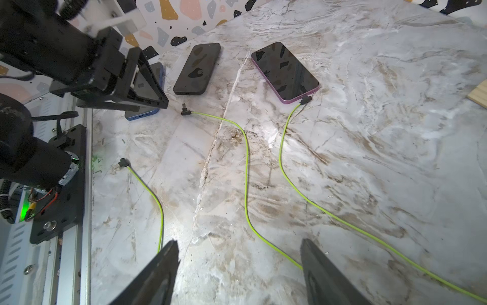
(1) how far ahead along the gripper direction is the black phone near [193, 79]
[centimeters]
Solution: Around 31.3 cm forward.
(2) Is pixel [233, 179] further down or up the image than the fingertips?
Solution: In the image, pixel [233, 179] appears further up.
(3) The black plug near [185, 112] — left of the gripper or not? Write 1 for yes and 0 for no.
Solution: 1
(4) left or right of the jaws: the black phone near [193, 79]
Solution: From what I can see, left.
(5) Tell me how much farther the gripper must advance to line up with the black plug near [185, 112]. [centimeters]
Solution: The black plug near [185, 112] is 24.6 cm ahead.
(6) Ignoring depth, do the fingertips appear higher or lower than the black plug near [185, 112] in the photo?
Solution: The fingertips are lower in the photo.
